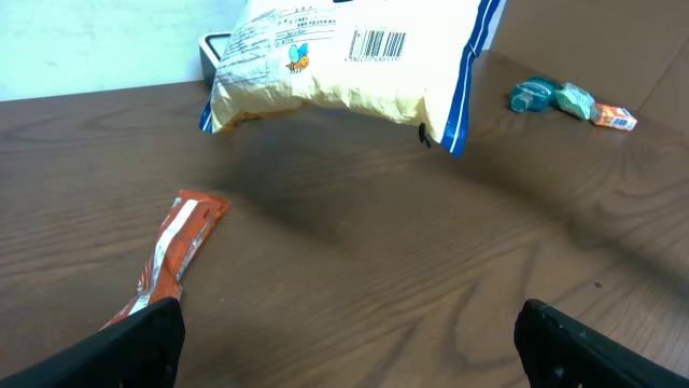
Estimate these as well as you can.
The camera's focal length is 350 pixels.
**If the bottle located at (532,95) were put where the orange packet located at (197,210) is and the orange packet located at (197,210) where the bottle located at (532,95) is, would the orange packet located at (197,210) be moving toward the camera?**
no

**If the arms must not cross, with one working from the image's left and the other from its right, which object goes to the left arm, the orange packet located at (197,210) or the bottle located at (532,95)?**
the orange packet

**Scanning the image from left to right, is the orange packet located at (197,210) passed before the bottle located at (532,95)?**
yes

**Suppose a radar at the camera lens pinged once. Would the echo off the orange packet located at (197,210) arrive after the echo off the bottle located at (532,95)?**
no

